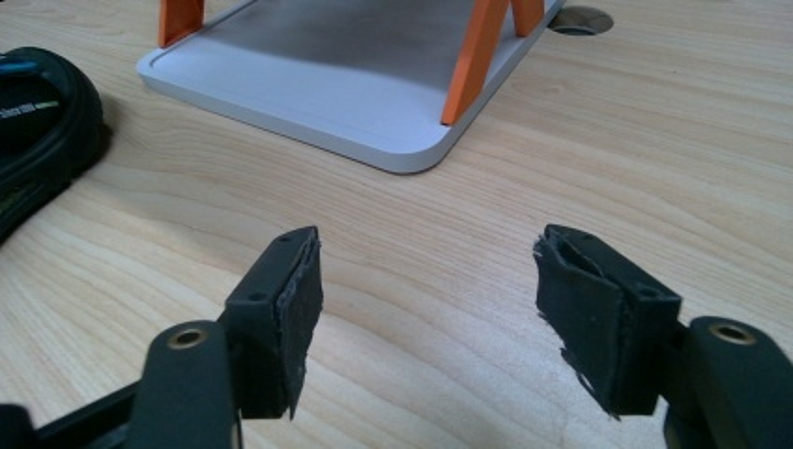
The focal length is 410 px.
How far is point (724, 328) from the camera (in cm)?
6.5
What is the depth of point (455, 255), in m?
0.173
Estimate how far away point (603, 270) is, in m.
0.077
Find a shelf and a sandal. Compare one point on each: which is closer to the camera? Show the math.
Shelf: at (356, 85), depth ~ 24.3 cm
Sandal: at (43, 131), depth ~ 21.1 cm
Depths: 21.1 < 24.3
Answer: sandal
